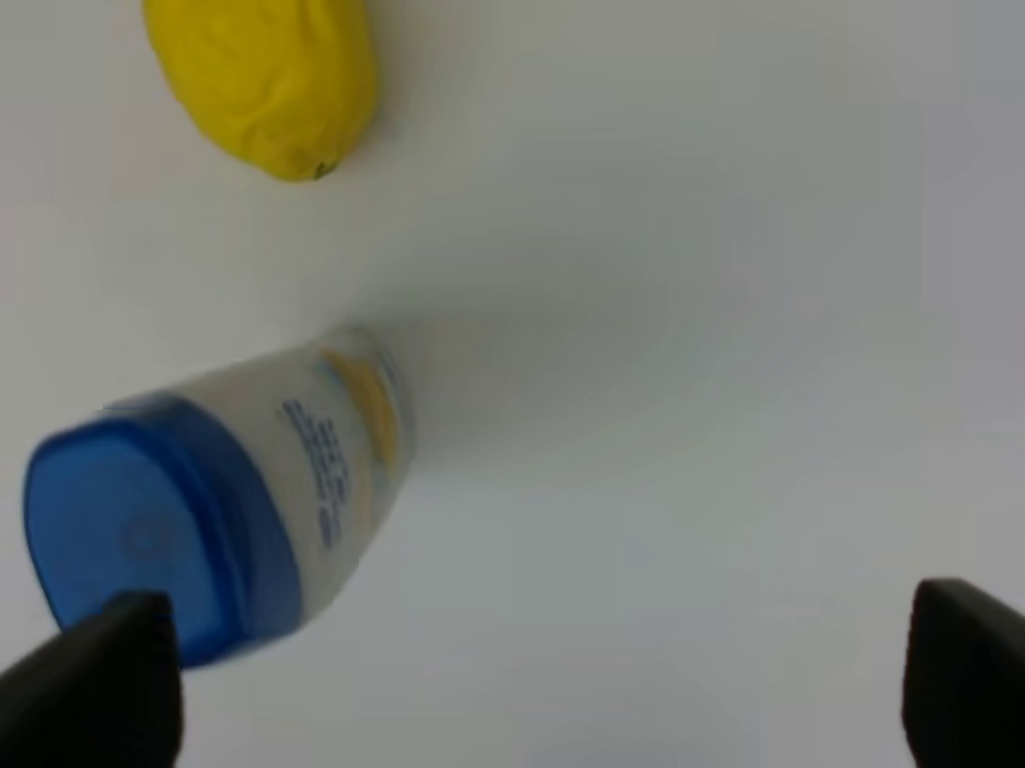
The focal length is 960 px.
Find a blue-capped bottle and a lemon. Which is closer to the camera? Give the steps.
Blue-capped bottle: pixel (233, 492), depth ~ 16.5 cm
Lemon: pixel (273, 76), depth ~ 26.2 cm
Compare the depths: 16.5 < 26.2
Closer: blue-capped bottle
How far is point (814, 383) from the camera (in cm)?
31.9
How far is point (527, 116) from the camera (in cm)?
31.8
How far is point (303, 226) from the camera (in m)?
0.32
